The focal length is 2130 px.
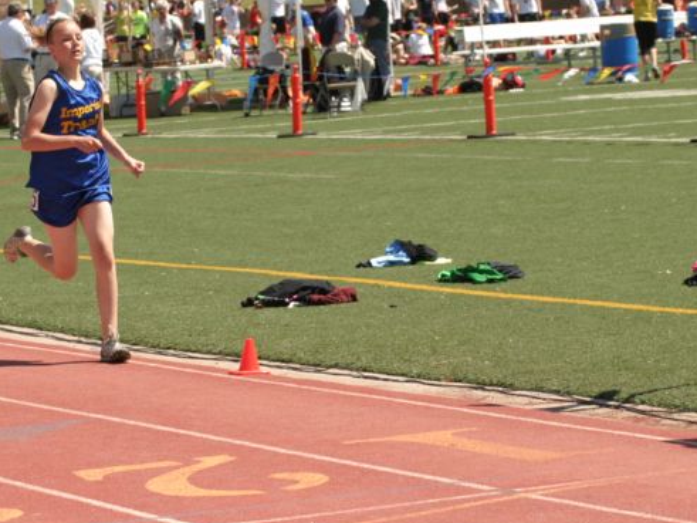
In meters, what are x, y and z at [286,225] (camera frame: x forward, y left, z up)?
(20.01, 0.59, 0.34)

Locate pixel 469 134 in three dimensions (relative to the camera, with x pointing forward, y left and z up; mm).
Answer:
(29855, -1693, 1782)

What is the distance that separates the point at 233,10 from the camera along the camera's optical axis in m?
61.9

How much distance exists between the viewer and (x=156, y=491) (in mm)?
9105

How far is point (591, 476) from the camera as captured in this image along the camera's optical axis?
909cm

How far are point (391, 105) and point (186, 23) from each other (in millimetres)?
22652

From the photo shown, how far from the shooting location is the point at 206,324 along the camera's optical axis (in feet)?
46.3

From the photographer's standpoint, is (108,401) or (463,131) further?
(463,131)

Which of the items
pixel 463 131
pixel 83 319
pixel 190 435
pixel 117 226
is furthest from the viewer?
pixel 463 131

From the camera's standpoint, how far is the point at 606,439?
9953mm

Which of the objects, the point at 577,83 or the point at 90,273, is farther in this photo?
the point at 577,83

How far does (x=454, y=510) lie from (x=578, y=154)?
17400mm

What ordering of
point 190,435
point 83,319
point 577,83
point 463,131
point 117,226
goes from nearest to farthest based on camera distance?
point 190,435
point 83,319
point 117,226
point 463,131
point 577,83

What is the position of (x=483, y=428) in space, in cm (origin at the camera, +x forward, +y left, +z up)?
(1035, -66, -81)

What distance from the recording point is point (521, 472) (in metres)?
9.27

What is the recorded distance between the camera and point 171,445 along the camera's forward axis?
33.5ft

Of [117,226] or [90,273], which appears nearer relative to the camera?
[90,273]

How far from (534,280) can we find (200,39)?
45248mm

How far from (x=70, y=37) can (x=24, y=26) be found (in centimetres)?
2115

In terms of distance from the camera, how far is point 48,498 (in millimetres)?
9045

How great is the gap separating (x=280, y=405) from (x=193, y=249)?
24.7 feet

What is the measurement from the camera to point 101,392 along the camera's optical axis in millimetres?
11783

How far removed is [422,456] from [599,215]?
977 centimetres
